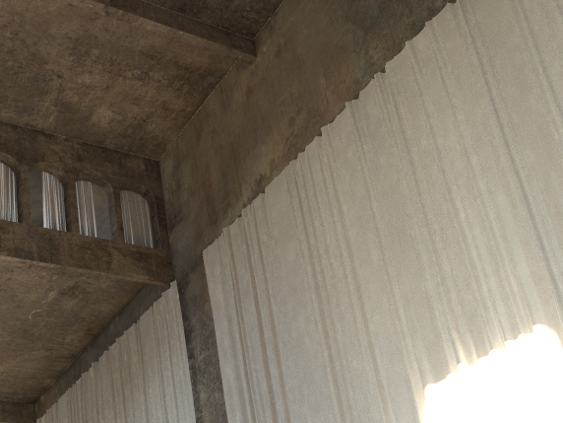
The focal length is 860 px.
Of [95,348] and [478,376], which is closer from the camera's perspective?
[478,376]

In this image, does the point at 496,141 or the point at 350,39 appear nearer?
the point at 496,141

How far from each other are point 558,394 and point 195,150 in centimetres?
922

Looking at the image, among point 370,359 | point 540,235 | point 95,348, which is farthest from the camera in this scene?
point 95,348

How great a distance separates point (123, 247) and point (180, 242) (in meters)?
1.05

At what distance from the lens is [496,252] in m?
9.41

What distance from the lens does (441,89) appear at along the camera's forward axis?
10.7 m

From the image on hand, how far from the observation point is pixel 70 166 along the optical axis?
1584cm

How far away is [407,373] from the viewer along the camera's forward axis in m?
10.1

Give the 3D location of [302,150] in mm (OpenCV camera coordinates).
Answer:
(307, -881, 13155)

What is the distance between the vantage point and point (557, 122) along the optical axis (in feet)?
30.1

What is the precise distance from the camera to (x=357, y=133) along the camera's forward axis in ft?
38.8

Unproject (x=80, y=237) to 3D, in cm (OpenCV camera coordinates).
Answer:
(-351, 44, 1508)

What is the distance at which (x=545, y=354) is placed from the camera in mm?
8576

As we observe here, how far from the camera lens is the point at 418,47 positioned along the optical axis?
11.2 metres

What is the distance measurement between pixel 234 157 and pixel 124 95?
238 cm

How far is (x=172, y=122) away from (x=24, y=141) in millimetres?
2705

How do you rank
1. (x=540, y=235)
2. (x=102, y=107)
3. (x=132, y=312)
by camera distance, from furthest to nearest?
(x=132, y=312) > (x=102, y=107) > (x=540, y=235)

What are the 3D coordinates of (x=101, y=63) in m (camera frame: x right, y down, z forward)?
(-2.99, -2.42, 14.81)

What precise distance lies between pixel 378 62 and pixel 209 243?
4.57 metres

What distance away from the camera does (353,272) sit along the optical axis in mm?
11316

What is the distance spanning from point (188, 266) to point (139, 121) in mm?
2856

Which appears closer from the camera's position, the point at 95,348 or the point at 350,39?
the point at 350,39
